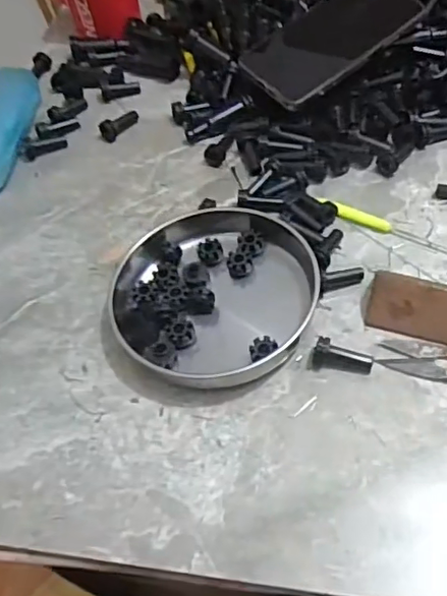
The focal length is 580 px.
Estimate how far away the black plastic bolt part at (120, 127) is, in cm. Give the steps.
Endpoints: (102, 138), (135, 111)
Physical size ≈ 3.9 cm
Size in pixels = √((135 − 102)² + (138 − 111)²) = 43 px
Depth = focal length × physical size ÷ size in pixels = 580 × 3.9 ÷ 43 = 52.6 cm
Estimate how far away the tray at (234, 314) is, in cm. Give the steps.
Endpoints: (106, 298), (319, 298)
Physical size ≈ 14.8 cm
Size in pixels = 319 − 106 = 213 px
Depth = focal length × physical size ÷ size in pixels = 580 × 14.8 ÷ 213 = 40.3 cm
